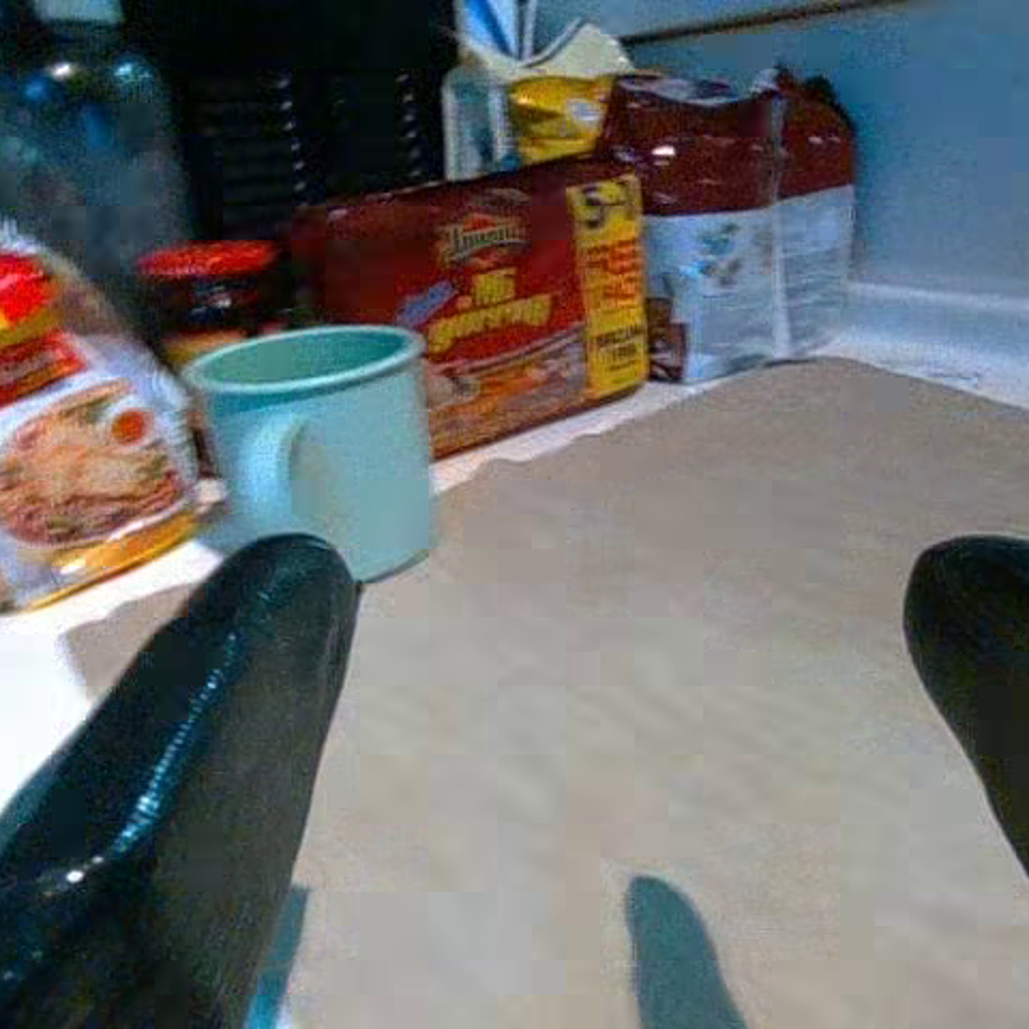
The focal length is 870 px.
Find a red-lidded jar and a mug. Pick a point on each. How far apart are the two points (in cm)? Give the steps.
Red-lidded jar: pixel (200, 288), depth ≈ 39.7 cm
Mug: pixel (320, 449), depth ≈ 29.4 cm
Difference across the image ≈ 11.6 cm
Depth difference = 39.7 - 29.4 = 10.3 cm
Distance = √(difference across the image² + depth difference²) = √(11.6² + 10.3²) = 15.5 cm
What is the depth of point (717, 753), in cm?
23.1
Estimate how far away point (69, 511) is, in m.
0.33
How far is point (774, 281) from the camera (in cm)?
51.0
